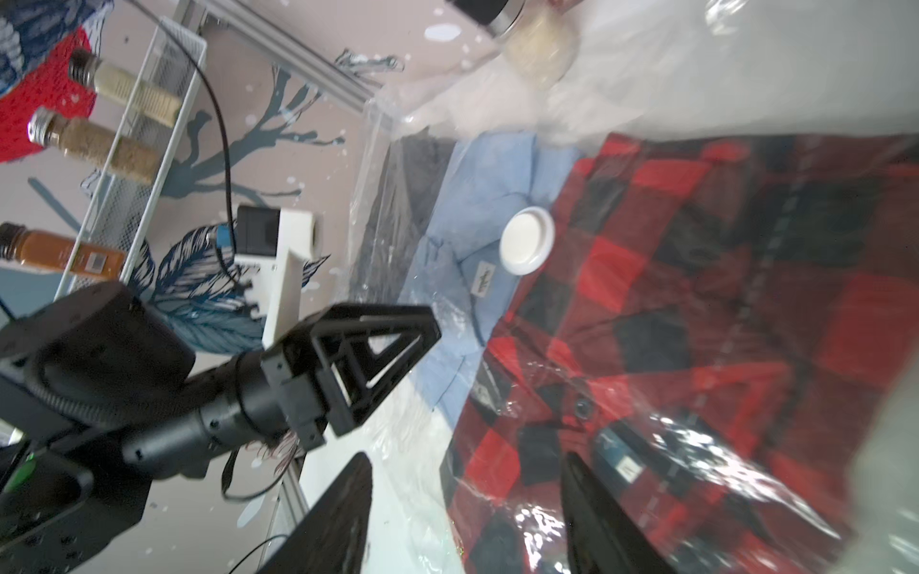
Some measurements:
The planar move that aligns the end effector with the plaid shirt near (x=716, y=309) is 132 mm to the right and 3 mm up.
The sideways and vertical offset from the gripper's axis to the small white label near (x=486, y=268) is 25 mm to the right and 41 mm down.
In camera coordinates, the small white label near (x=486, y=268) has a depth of 319 mm.
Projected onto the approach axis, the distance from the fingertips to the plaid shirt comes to 82 mm.
